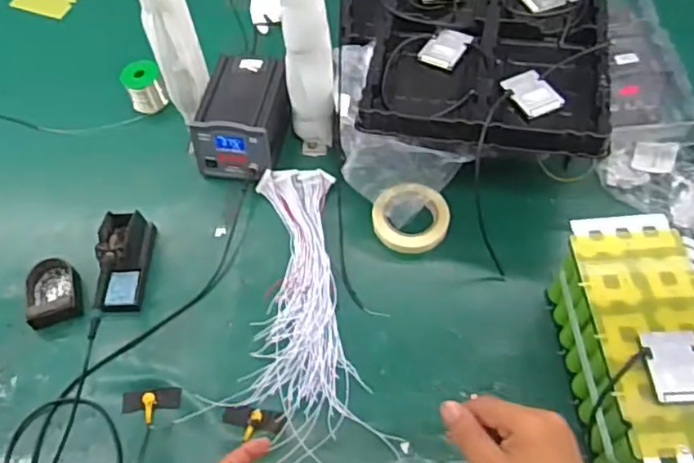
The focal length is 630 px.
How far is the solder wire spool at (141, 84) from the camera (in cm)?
115.5
